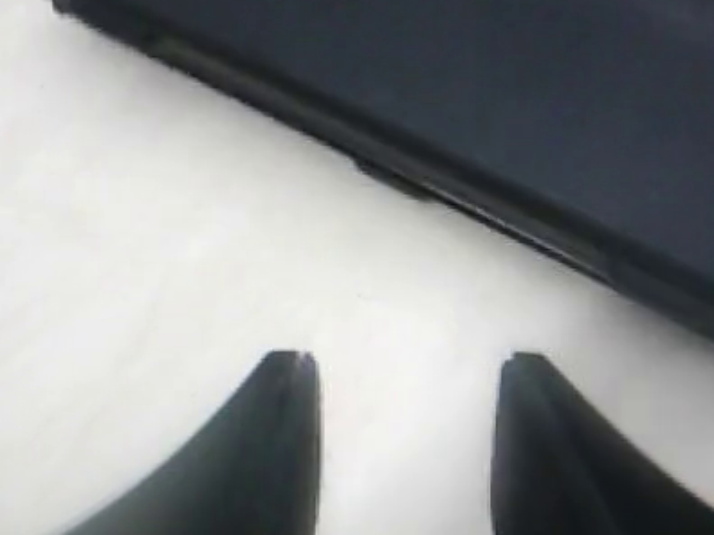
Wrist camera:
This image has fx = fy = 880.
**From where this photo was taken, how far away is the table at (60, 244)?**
Approximately 31.3 centimeters.

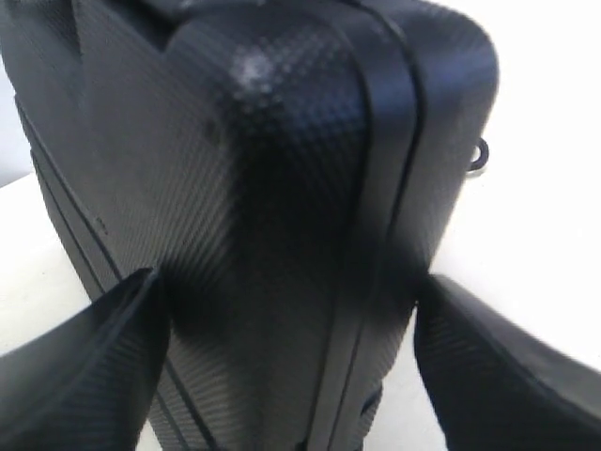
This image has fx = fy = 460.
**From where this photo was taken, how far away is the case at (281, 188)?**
Approximately 7.0 centimeters.

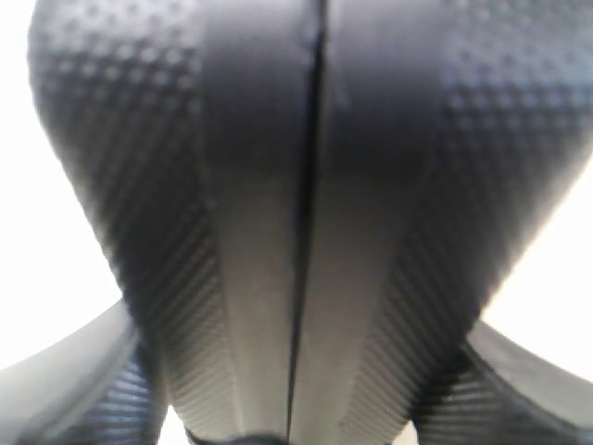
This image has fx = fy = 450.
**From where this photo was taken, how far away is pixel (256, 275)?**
Approximately 6.6 centimeters.

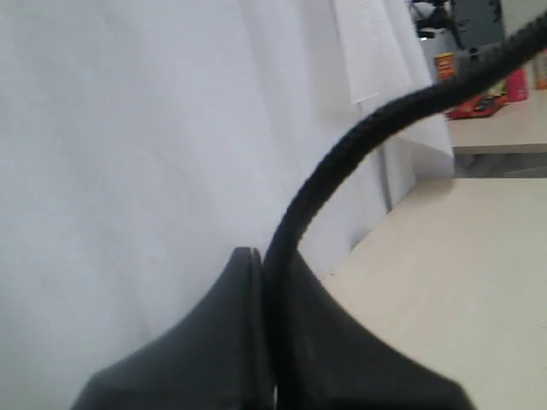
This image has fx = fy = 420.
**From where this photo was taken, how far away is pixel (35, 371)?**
Approximately 36.1 centimeters.

